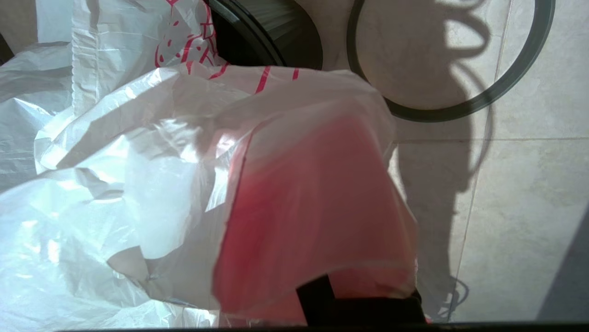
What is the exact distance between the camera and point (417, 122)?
502 mm

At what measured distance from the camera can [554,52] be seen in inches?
15.58

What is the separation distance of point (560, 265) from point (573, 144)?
0.264 m

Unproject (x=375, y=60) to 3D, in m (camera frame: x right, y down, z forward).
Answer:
(0.129, -0.165, 0.467)

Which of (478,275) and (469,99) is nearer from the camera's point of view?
(469,99)

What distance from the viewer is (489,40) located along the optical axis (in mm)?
410

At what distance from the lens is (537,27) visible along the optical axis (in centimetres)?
38.6

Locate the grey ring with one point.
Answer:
(506, 87)

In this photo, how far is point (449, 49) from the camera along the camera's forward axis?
0.430 m

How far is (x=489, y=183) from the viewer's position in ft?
1.707

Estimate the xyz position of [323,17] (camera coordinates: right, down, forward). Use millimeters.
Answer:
(47, -226, 457)

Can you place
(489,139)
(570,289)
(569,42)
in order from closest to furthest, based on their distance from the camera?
(569,42) → (489,139) → (570,289)

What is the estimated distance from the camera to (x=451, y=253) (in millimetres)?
623

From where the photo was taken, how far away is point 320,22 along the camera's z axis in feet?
1.513

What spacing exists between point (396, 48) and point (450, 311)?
63.3 cm

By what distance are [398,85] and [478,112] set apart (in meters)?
0.131

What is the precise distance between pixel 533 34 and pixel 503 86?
0.236 ft

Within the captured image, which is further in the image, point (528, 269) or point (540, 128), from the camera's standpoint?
point (528, 269)
